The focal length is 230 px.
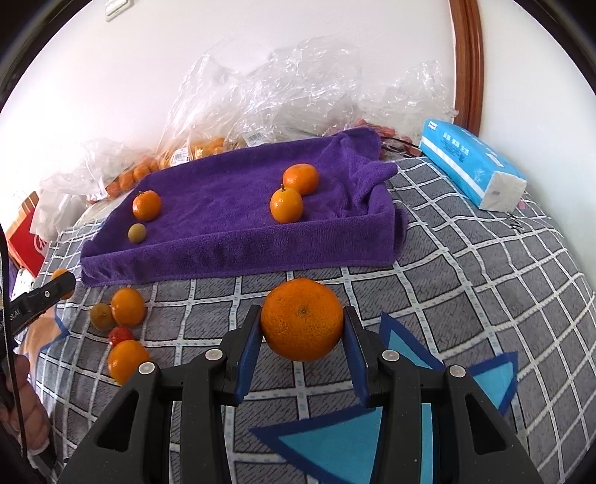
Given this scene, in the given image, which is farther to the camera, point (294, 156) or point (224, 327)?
point (294, 156)

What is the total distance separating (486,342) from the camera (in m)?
0.103

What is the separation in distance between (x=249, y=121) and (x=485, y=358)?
416 mm

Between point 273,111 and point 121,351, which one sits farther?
point 273,111

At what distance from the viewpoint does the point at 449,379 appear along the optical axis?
0.058m

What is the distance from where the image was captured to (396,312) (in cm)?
14.0

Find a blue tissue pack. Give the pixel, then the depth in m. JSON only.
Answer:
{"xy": [473, 168], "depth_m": 0.194}

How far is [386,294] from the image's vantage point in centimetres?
15.2

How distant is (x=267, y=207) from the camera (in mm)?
236

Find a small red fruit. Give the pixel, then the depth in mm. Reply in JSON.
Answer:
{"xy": [121, 335], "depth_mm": 127}

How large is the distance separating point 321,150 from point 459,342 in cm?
28.5

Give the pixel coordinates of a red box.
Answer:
[28,235]

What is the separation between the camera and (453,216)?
0.191 m

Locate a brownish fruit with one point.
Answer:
[101, 315]

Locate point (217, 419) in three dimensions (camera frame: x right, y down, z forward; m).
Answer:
(-0.024, 0.047, 0.050)

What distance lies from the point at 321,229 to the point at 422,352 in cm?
10.7

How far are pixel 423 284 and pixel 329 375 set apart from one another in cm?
9.1

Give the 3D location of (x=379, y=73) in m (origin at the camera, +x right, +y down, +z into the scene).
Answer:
(0.164, -0.385, 0.357)

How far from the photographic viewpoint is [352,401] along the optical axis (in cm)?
10.4

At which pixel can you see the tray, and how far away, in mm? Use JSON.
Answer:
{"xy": [238, 253], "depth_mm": 168}

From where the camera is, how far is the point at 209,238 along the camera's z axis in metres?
0.162

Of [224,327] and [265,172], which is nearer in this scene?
[224,327]

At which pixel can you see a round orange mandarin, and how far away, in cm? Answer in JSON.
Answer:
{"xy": [302, 320], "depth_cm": 9.8}
